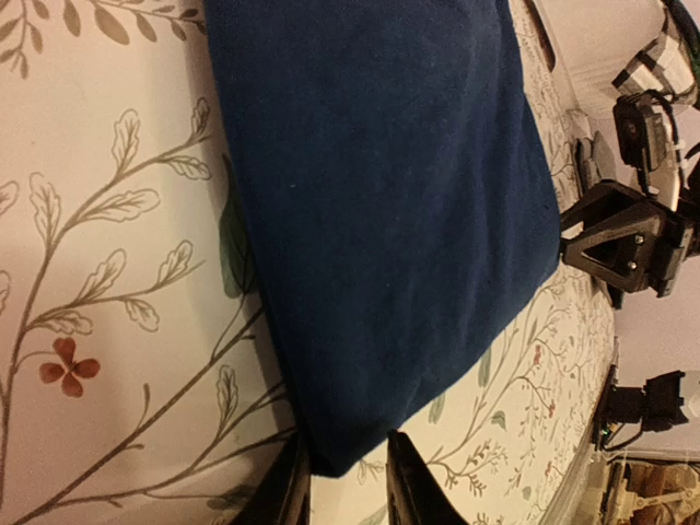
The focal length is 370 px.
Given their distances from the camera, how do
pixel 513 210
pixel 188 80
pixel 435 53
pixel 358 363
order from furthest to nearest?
1. pixel 513 210
2. pixel 435 53
3. pixel 358 363
4. pixel 188 80

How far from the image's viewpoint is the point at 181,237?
0.079 metres

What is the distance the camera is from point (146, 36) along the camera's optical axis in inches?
2.87

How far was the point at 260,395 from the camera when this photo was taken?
9.0 cm

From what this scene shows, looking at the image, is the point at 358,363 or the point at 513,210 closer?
the point at 358,363

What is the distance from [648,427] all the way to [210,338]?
640 mm

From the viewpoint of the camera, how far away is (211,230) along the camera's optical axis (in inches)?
3.33

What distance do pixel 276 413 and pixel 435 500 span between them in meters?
0.048

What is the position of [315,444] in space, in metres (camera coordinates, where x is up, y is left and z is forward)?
(-0.052, 0.009, 0.095)

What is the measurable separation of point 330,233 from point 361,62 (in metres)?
0.058

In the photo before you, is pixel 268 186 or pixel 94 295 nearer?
pixel 94 295

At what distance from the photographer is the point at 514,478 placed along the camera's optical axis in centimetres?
20.5

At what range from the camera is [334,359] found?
9.8 centimetres

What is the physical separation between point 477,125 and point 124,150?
155 mm

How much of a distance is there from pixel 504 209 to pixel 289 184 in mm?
123

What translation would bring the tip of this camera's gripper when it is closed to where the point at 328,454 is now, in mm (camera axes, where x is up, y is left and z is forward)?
(-4, 6, 2)

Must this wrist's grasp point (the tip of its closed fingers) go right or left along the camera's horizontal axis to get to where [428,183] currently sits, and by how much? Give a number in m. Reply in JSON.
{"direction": "right", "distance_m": 0.029}

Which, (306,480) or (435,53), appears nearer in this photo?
(306,480)

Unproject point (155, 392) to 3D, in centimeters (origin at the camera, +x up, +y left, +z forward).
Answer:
(-3.0, 4.2, 7.1)

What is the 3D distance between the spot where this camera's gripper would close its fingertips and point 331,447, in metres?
0.006

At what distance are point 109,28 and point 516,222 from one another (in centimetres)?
19.5

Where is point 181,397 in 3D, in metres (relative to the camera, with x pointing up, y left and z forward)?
(-0.032, 0.038, 0.075)

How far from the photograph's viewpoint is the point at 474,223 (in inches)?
5.91

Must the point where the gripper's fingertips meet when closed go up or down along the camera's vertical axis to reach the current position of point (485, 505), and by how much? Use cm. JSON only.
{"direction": "down", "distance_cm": 9.3}

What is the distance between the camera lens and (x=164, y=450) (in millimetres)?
70

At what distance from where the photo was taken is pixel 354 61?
0.108 metres

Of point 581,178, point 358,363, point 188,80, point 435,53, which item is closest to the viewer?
point 188,80
